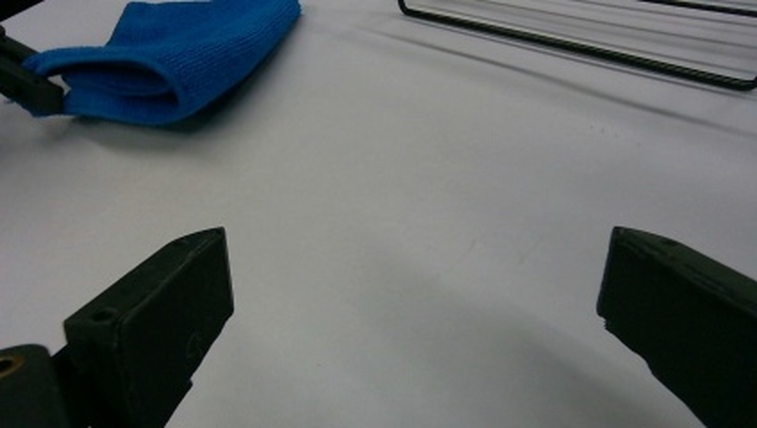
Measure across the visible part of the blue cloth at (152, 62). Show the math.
Physical size ~ 14.1 cm
Edge pixels: (25, 66), (261, 60)
Size in the image = sqrt((261 - 25)**2 + (66 - 60)**2) = 236 px
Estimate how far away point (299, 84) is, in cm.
24.5
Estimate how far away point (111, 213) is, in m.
0.210
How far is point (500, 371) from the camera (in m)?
0.122
